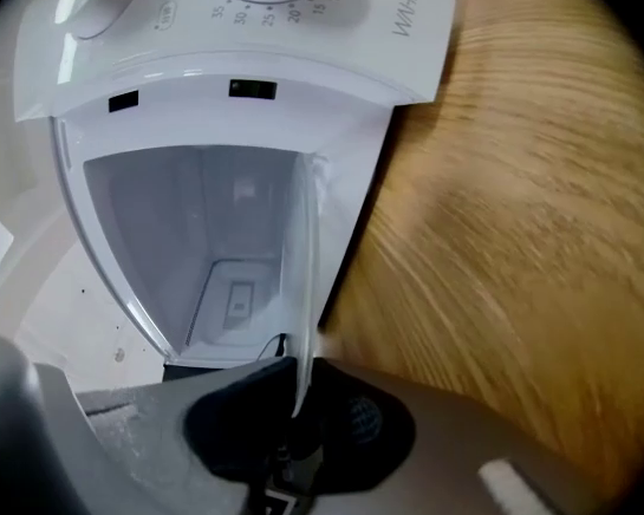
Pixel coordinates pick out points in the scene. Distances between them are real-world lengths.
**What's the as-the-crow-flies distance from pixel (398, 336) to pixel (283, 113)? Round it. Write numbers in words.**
sixteen centimetres

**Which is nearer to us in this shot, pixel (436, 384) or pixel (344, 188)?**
pixel (436, 384)

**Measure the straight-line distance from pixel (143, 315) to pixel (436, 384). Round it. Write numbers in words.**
twenty-nine centimetres

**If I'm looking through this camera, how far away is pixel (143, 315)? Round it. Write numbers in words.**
fifteen centimetres

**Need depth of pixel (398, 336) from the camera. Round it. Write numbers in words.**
eleven centimetres

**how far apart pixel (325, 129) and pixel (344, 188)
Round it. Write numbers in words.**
four centimetres

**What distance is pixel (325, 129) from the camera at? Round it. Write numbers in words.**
nine centimetres

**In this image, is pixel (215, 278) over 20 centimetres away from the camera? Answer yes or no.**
yes

